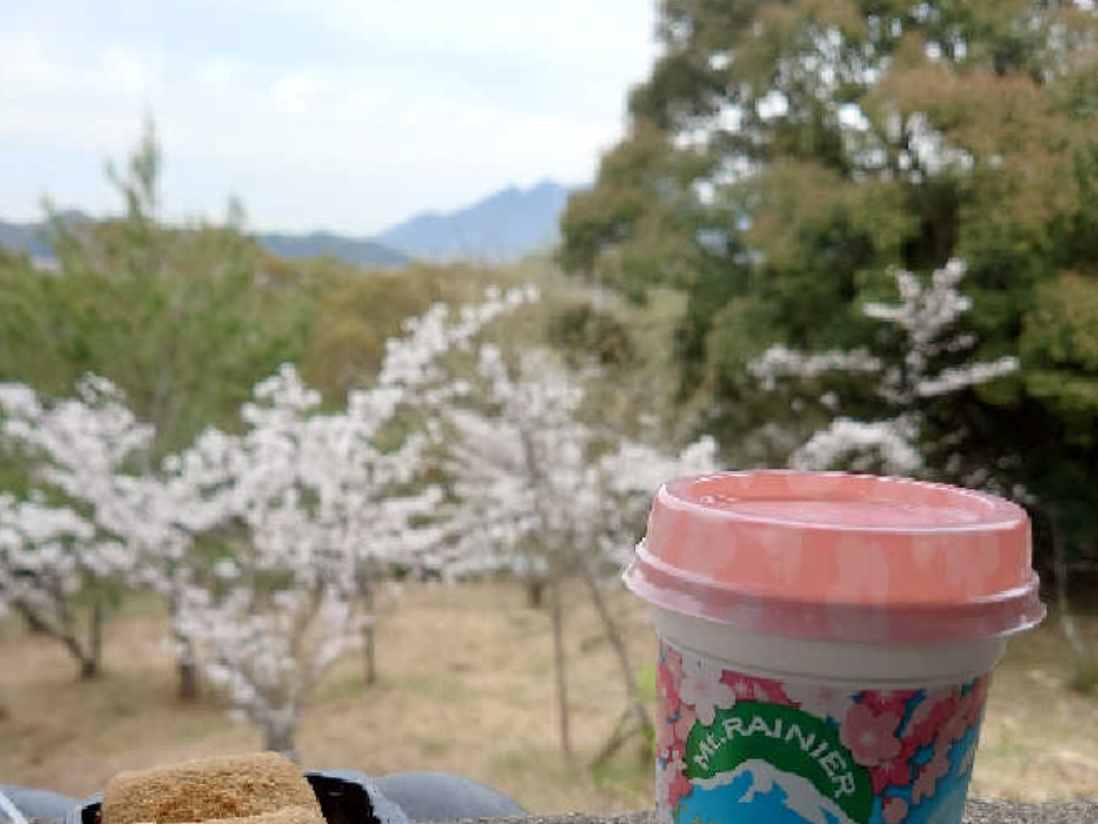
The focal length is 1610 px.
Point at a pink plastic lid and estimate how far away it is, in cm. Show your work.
Location: (839, 558)
Endpoints: (641, 543), (1035, 573)
Size in the image = sqrt((1035 - 641)^2 + (573 - 543)^2) = 395 px
Physical size: about 6.8 cm
Depth = focal length * physical size / size in the image = 1610 * 6.8 / 395 = 27.7 cm
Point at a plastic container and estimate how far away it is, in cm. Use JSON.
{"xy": [812, 764], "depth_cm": 28.8}
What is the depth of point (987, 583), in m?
0.28
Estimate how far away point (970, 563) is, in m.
0.27
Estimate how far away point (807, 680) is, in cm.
28.3
